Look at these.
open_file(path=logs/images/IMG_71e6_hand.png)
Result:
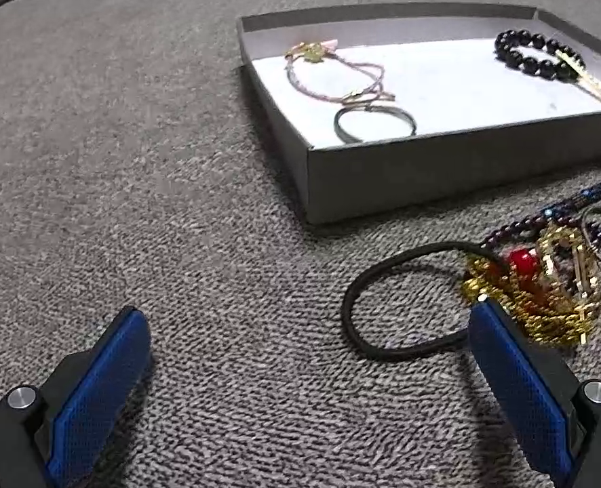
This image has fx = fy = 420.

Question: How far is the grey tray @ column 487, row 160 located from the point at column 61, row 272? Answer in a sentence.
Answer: I'd say 187 mm.

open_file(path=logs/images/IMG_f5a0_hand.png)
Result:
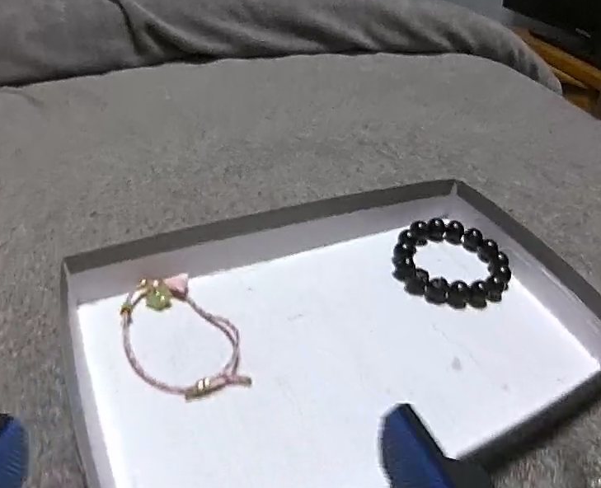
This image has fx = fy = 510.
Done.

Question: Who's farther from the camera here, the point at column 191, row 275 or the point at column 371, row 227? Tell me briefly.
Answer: Looks like the point at column 371, row 227.

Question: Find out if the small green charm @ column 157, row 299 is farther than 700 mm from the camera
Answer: No

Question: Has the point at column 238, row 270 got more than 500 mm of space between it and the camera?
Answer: No

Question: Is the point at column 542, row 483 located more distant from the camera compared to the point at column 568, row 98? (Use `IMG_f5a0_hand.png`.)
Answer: No

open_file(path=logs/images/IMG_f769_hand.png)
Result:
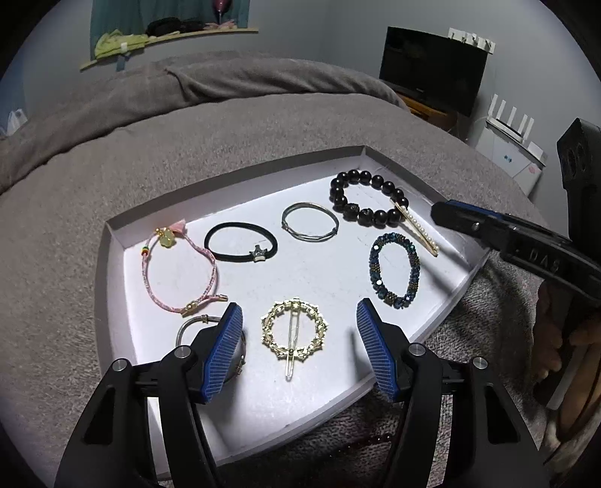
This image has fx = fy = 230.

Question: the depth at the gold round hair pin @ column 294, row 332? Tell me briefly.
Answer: About 138 mm from the camera.

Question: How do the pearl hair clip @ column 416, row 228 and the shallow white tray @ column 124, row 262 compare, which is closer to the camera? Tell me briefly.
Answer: The shallow white tray, I think.

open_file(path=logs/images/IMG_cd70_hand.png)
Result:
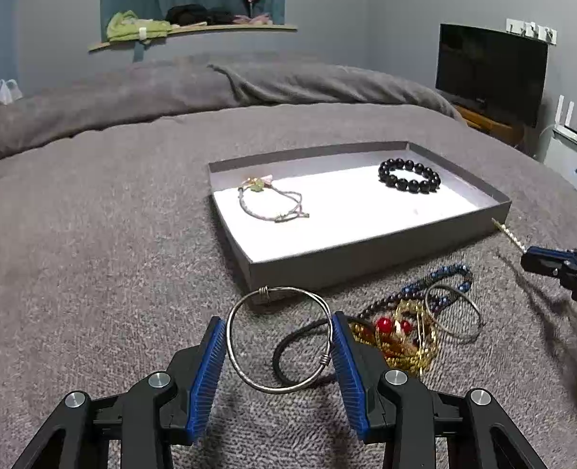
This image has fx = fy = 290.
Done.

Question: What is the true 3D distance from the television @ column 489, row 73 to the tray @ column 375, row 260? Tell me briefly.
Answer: Roughly 1586 mm in a straight line.

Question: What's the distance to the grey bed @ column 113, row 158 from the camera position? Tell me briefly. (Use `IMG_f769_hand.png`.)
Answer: 292 mm from the camera.

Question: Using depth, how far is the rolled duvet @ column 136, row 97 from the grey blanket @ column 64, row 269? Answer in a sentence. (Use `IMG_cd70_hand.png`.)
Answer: It comes to 625 mm.

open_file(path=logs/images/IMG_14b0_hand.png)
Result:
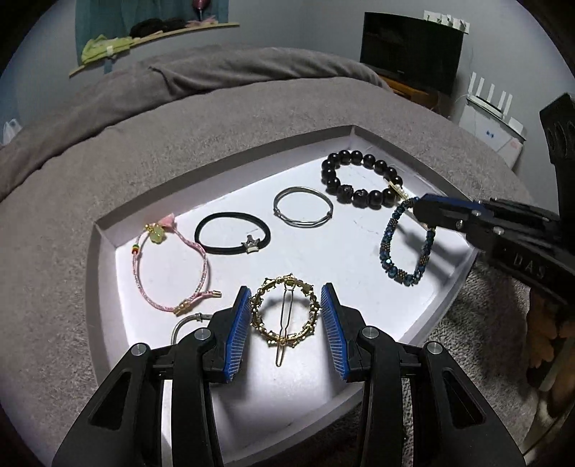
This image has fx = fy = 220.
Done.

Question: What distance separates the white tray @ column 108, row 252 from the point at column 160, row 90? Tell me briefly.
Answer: Somewhere around 521 mm.

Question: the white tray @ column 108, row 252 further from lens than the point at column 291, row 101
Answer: No

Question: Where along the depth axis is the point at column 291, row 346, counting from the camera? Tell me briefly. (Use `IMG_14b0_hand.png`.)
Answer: About 116 mm from the camera.

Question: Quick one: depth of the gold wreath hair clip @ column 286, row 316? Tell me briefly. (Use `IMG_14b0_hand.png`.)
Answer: Close to 128 mm.

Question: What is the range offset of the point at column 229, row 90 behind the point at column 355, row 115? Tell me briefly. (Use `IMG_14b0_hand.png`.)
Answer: 119 mm.

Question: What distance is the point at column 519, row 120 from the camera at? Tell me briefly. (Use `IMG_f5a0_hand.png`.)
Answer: 622 mm or so.

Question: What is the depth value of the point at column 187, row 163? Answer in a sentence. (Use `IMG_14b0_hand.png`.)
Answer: It's 241 mm away.

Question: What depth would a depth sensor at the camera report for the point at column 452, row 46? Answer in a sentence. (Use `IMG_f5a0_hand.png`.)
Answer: The camera is 834 mm from the point at column 452, row 46.

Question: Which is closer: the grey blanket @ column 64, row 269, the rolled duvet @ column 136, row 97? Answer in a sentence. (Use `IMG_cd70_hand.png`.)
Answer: The grey blanket sits closer.

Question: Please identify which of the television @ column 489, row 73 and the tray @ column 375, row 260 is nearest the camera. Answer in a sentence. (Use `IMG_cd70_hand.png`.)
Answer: The tray sits closer.

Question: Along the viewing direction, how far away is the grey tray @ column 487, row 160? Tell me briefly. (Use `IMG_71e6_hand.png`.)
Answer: 164 mm or so.

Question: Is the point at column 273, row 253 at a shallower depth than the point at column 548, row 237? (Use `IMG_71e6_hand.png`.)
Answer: No

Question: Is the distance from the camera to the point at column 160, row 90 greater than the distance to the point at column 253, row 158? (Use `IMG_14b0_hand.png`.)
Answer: Yes

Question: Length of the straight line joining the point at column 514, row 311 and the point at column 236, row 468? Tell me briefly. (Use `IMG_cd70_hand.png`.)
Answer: roughly 230 mm

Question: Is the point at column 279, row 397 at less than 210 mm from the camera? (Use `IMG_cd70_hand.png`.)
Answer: Yes

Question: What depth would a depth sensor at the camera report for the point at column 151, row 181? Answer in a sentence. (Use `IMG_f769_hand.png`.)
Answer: It's 243 mm away.

